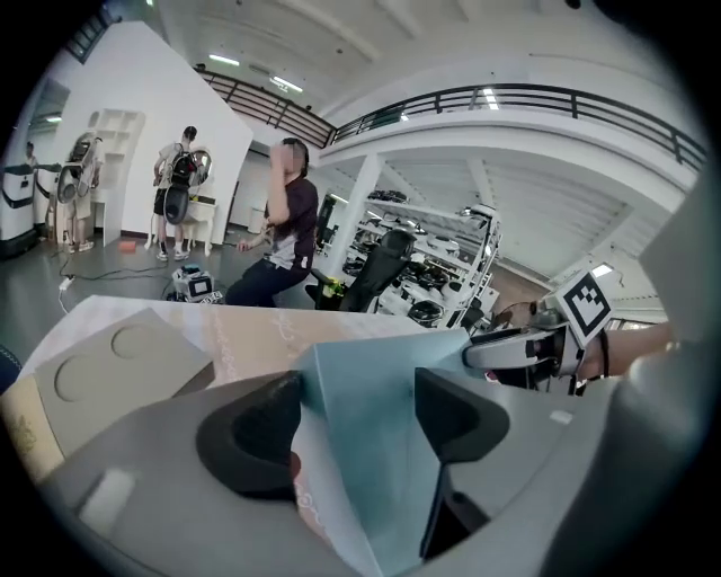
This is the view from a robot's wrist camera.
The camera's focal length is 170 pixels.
Question: How much larger is the depth of the spot at pixel 344,129 than that of the spot at pixel 367,133 (meters)?
Answer: 1.17 m

Question: How far is the spot at pixel 438,293 from where the picture was taken (meters)?
Answer: 1.62 m

Question: Which has the larger depth value, the spot at pixel 408,174 or the spot at pixel 256,313?
Answer: The spot at pixel 408,174

